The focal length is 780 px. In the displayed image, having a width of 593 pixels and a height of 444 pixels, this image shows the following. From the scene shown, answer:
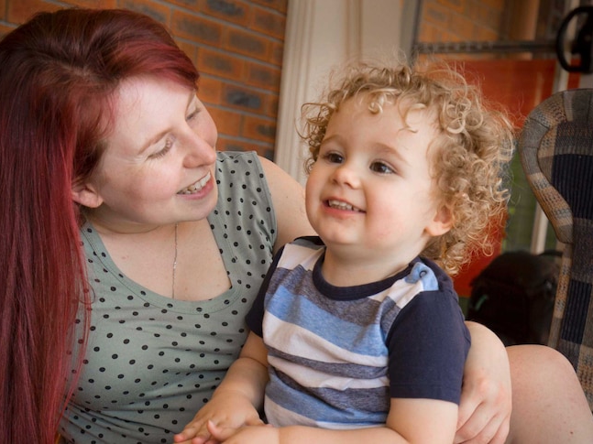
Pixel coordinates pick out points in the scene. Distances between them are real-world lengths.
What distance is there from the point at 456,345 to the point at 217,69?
2.50 m

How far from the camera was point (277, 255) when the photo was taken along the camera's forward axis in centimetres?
125

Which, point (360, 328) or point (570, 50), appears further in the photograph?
point (570, 50)

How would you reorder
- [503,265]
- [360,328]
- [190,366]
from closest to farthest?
[360,328] < [190,366] < [503,265]

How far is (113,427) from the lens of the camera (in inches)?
50.0

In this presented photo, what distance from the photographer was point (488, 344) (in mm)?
1093

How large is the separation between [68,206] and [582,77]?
2.87 m

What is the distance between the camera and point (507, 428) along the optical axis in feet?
3.59

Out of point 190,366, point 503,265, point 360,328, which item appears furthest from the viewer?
point 503,265

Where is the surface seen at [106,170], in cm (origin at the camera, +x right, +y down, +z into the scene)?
(-29, -8, 116)

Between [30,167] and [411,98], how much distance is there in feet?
1.79

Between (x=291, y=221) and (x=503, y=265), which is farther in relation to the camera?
(x=503, y=265)

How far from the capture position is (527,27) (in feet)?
12.0

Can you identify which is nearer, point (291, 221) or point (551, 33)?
point (291, 221)

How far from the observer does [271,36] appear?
140 inches

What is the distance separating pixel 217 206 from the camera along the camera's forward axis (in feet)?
4.60

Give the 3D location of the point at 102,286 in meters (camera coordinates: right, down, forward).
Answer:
(-0.31, 0.10, 1.23)

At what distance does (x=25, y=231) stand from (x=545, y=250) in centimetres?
293

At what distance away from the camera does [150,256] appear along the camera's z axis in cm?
131

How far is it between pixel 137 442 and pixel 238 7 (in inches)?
97.1

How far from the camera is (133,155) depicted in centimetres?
114

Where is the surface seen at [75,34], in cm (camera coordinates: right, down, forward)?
(-32, -28, 113)

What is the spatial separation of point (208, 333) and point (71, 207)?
0.32 m
